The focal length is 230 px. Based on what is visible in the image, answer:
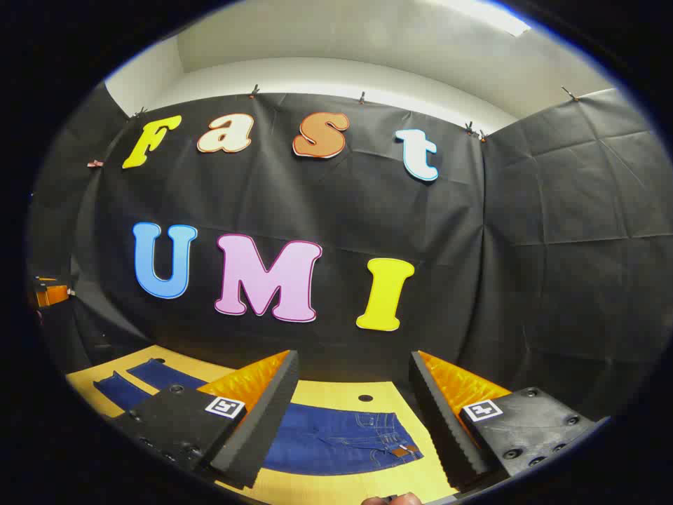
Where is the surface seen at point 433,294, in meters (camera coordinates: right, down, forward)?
(0.381, 0.189, 0.810)

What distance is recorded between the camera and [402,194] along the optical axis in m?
0.847

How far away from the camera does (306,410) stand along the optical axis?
512mm

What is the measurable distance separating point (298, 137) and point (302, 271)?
24.74 inches

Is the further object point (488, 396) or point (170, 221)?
point (170, 221)

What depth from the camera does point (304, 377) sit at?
76.0cm

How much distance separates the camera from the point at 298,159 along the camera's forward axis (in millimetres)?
816

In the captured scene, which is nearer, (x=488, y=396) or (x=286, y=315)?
(x=488, y=396)

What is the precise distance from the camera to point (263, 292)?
74.9 centimetres

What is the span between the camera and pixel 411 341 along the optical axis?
0.794 m

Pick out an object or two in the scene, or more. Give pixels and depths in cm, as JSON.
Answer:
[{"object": "counter", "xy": [347, 388], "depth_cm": 68.5}]

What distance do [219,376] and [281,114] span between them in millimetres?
1267

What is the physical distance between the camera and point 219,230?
743 millimetres

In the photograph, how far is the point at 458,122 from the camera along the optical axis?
1.064 meters

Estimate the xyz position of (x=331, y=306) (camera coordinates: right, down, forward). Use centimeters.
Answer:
(-1.8, 21.9, 78.8)

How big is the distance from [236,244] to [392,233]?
0.579m

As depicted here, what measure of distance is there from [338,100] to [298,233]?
79.9cm
